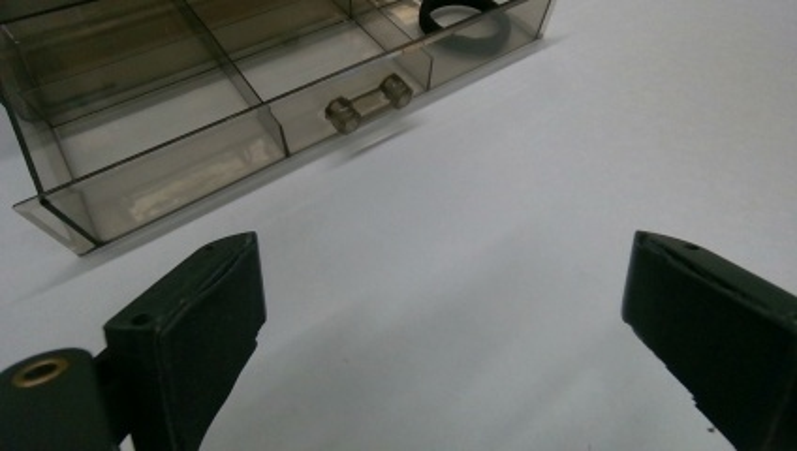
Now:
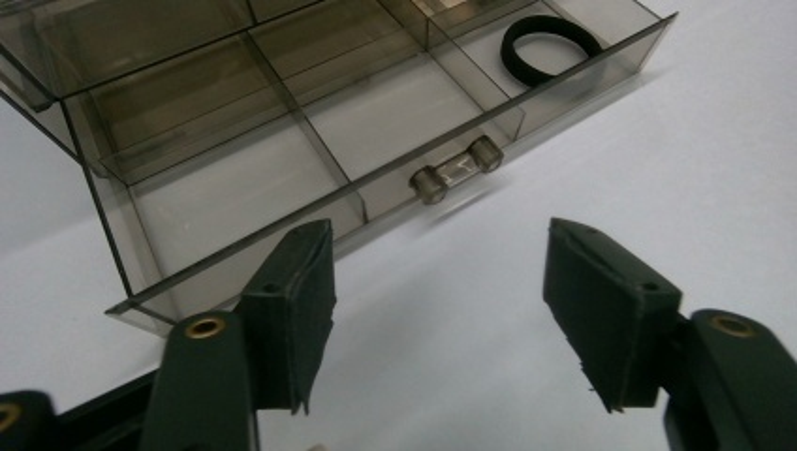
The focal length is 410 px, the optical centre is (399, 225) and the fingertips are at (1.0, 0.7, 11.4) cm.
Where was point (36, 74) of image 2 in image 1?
out of view
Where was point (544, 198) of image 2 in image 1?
[454, 134]
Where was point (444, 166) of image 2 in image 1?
[358, 100]
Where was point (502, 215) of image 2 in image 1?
[417, 148]
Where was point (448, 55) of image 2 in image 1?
[373, 22]
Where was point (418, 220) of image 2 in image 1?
[338, 153]
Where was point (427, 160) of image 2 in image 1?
[340, 91]
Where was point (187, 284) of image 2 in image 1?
[96, 184]
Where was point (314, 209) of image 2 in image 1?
[227, 123]
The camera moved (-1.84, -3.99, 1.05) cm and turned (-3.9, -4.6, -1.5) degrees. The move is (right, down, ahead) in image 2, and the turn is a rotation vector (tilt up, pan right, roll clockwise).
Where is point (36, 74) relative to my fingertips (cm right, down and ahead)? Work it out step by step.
In image 1: out of view, so can't triangulate
Depth ≈ 12.8 cm
Right of the camera = (x - centre x) * depth / focal length = (36 - 399) * 12.8 / 410 = -11.3 cm
Down from the camera = (y - centre y) * depth / focal length = (74 - 225) * 12.8 / 410 = -4.7 cm
From the fingertips = (right, down, depth) - fingertips = (-11.3, -4.7, 12.8) - (1.0, 0.7, 11.4) = (-12.3, -5.4, 1.4) cm
If I closed now, would that point be between the fingertips? no
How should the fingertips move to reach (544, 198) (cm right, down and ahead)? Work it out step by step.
In image 1: (454, 134)
Lens distortion: small
Without the rotation = (454, 134) rotated by (3.9, 4.6, 1.5) degrees = (492, 105)
Disparity in y = 105 - 198 = -93 px
Pixels from centre = 105 - 225 = -120 px
Depth = (focal length * move down - pixels from centre * move ahead) / disparity = (410 * (-3.99) - (-120) * 1.05) / (-93) = (-1635.9 - (-126)) / (-93) = -1509.9 / (-93) = 16.2 cm
Right of the camera = (x - centre x) * depth / focal length = (544 - 399) * 16.2 / 410 = 5.7 cm
Down from the camera = (y - centre y) * depth / focal length = (198 - 225) * 16.2 / 410 = -1.1 cm
From the fingertips = (right, down, depth) - fingertips = (5.7, -1.1, 16.2) - (1.0, 0.7, 11.4) = (4.7, -1.8, 4.8) cm
If I closed now, would that point be between the fingertips? no
